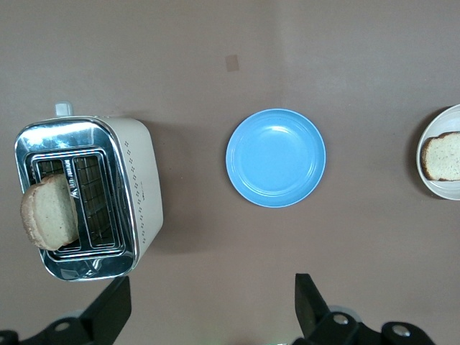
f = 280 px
> If this image were spun half a turn, would the gripper appear left of the toaster?
yes
> Swinging the camera to the right, is the toaster lost from view earlier or later than the middle of the current shot?
earlier
